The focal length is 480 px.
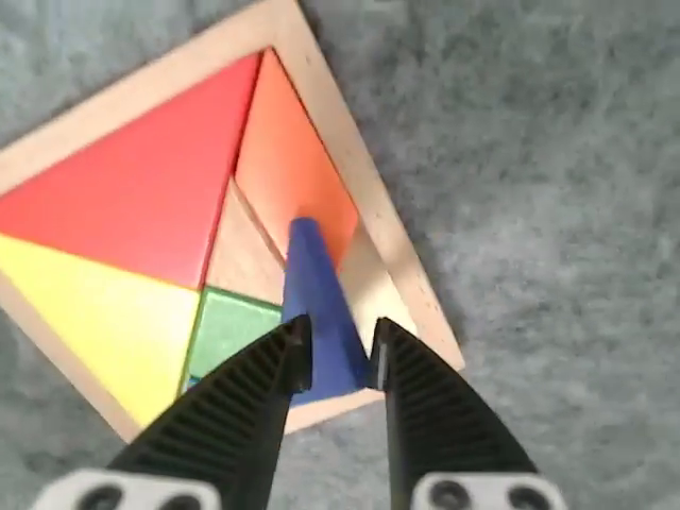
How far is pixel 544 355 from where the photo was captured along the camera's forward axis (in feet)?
0.570

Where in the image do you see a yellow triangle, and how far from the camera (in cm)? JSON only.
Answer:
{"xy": [107, 320], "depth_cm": 17.2}

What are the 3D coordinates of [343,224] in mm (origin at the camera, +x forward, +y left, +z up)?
(153, -3, 8)

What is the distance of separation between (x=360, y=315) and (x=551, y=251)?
0.066 m

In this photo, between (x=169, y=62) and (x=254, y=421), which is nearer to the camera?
(x=254, y=421)

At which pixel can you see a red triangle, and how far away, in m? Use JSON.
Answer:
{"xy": [139, 191], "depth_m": 0.150}

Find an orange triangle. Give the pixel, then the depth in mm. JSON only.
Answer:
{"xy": [292, 171], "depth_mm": 146}

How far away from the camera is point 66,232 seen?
0.157 m

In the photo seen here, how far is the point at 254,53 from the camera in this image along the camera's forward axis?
0.427 ft

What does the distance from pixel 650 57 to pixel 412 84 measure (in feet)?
0.214

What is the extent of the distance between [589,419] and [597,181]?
3.69 inches

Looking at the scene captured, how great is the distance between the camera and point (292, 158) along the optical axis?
14.4 centimetres

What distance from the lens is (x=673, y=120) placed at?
0.454ft

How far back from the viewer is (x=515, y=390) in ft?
0.594

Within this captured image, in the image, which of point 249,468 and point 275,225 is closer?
point 249,468

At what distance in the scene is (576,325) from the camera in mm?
168

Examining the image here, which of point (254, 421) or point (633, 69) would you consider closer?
point (254, 421)

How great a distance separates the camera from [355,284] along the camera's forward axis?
6.40 inches

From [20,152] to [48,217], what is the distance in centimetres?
2.1

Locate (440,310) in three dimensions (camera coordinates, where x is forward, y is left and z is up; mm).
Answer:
(163, -36, -20)
